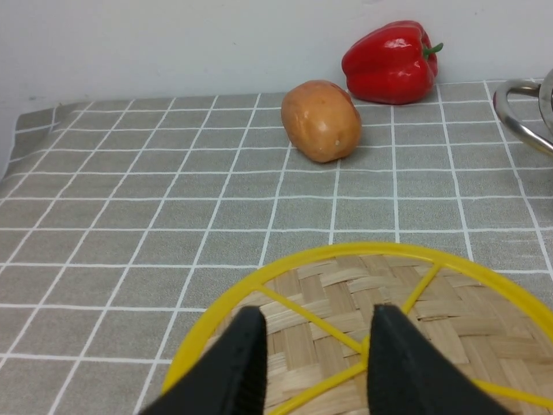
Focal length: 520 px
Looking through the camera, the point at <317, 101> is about 16.2 inches away.
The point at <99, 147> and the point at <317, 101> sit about 8.3 inches from each other.
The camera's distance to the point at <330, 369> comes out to 10.2 inches.
